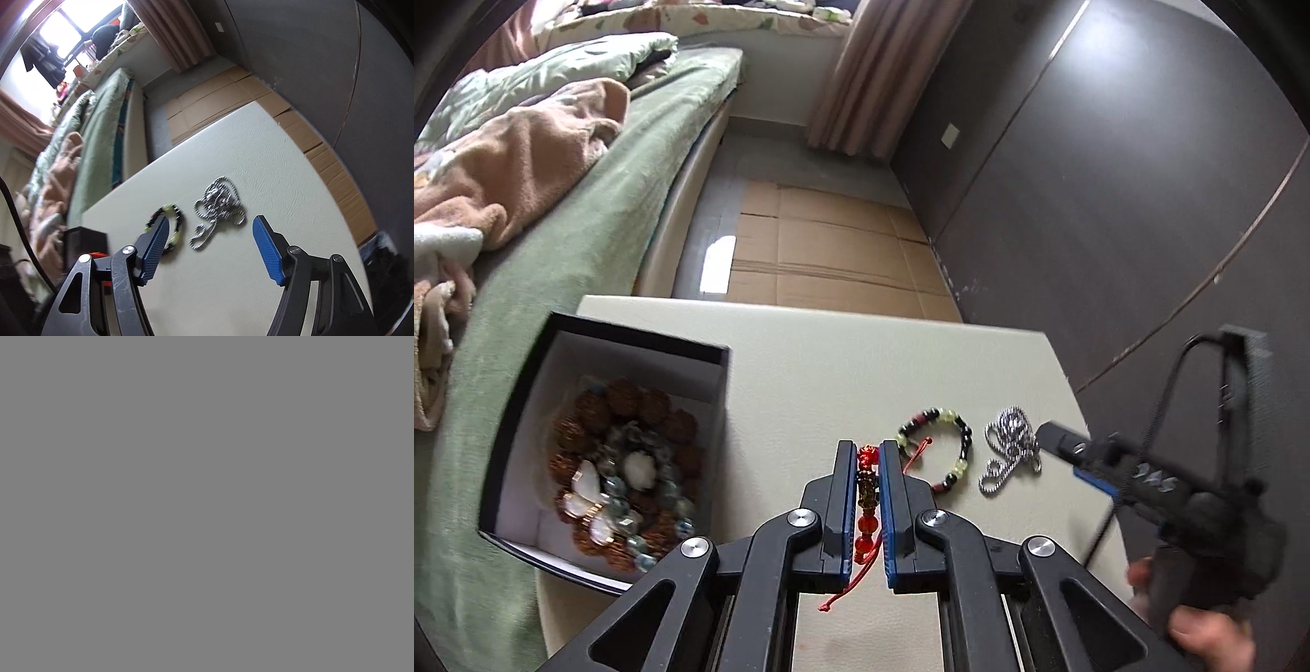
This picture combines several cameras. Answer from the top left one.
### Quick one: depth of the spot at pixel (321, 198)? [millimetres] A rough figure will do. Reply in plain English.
By my estimate, the spot at pixel (321, 198) is 126 mm from the camera.

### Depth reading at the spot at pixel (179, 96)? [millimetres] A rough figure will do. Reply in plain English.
The z-distance from the camera to the spot at pixel (179, 96) is 1124 mm.

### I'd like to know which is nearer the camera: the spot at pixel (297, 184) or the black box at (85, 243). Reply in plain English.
Of the spot at pixel (297, 184) and the black box at (85, 243), the lower depth value goes to the spot at pixel (297, 184).

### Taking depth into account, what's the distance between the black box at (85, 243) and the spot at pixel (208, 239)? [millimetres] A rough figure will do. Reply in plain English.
The distance separating the black box at (85, 243) and the spot at pixel (208, 239) is roughly 198 mm.

